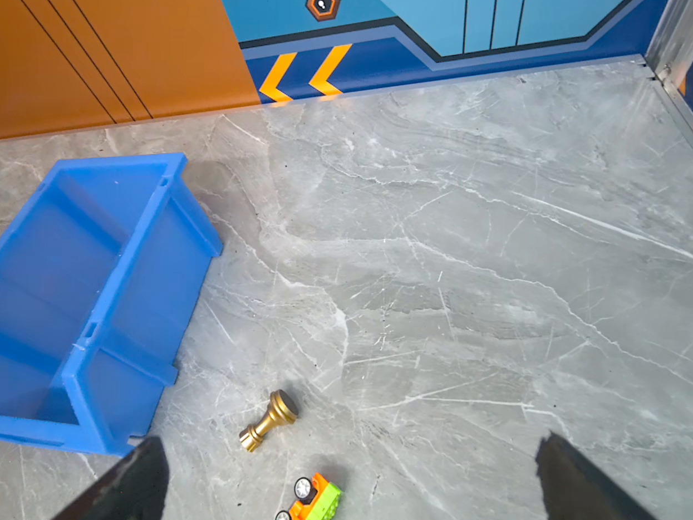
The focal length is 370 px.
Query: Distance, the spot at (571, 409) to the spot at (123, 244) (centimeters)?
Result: Around 50.4 cm, point to point.
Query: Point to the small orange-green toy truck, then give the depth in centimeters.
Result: (307, 513), 27.3 cm
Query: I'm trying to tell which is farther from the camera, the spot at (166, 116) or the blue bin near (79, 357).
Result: the spot at (166, 116)
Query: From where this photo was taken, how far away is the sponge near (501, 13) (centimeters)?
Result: I can't answer that: there isn't a sponge in the photo.
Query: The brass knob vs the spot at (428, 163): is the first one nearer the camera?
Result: Yep
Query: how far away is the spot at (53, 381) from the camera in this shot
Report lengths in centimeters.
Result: It's 39.2 cm away.
